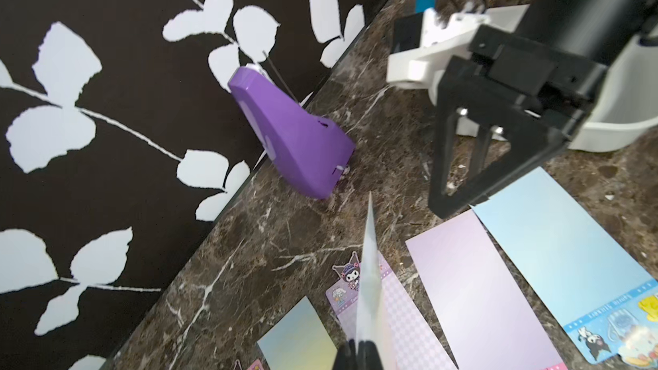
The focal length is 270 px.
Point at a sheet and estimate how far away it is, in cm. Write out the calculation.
Position in the image: (611, 306)
Edge pixels: (546, 305), (613, 239)
Span in pixels = sqrt((613 - 546)^2 + (305 - 239)^2) = 94 px
Real span: about 9.6 cm
Distance = focal length * real span / span in pixels = 270 * 9.6 / 94 = 27.6 cm
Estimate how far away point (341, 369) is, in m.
0.078
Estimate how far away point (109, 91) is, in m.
0.354
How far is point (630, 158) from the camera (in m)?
0.303
